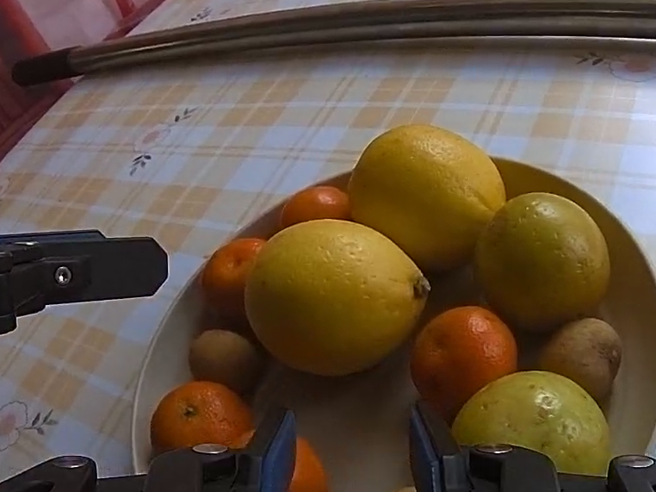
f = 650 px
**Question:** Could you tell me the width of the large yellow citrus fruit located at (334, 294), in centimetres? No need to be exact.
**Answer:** 6 cm.

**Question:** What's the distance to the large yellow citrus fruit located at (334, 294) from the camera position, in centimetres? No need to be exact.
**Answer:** 21 cm.

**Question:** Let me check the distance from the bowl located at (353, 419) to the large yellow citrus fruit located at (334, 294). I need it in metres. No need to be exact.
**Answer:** 0.05 m.

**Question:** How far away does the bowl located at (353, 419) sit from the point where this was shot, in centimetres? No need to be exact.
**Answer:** 23 cm.

